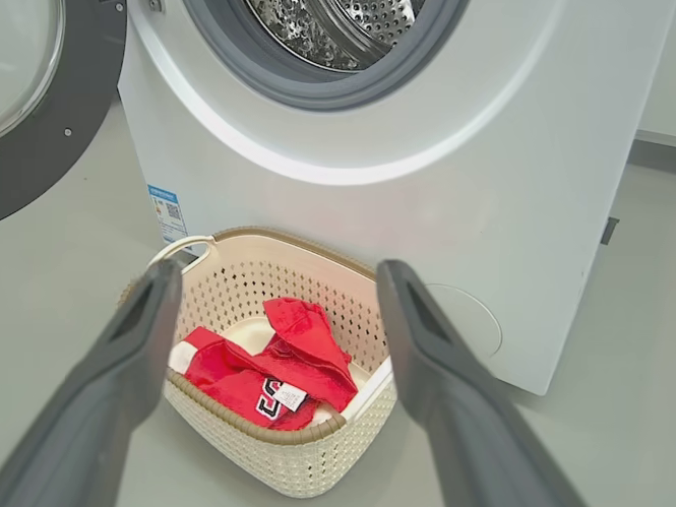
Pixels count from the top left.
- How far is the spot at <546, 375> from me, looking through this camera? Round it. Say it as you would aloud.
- Fifty-seven centimetres
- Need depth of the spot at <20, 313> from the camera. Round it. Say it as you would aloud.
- Seventy-two centimetres
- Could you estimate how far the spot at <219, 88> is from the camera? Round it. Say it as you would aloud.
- Fifty-six centimetres
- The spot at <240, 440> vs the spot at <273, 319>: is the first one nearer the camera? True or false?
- True
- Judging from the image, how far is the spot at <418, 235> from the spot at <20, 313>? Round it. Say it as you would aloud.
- Sixty-three centimetres
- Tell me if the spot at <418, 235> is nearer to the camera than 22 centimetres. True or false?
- False
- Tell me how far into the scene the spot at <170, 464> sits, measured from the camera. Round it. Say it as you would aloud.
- Fifty-two centimetres
